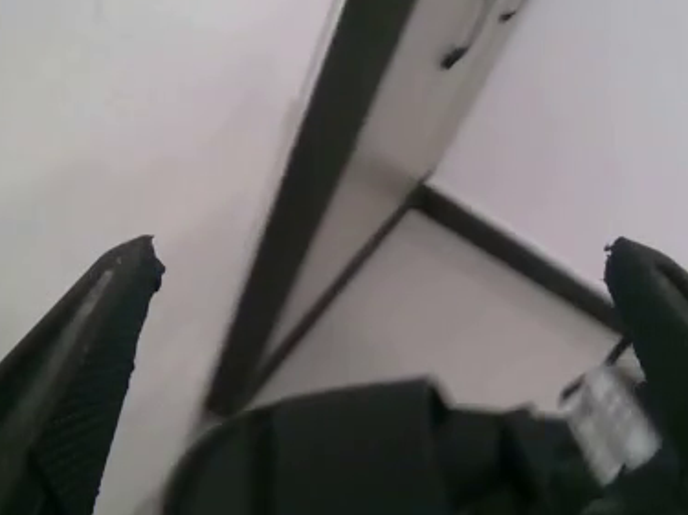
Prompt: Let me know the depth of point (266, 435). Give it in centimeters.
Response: Maybe 27.2 centimeters.

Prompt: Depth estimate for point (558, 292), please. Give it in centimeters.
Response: It's about 111.9 centimeters away.

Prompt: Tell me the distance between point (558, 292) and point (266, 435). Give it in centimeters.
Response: They're about 95.4 centimeters apart.

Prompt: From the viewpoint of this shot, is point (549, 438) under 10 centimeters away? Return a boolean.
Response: False

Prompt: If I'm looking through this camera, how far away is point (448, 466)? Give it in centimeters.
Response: Its depth is about 27.3 centimeters.

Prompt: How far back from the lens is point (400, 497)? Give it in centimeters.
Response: Roughly 24.5 centimeters.

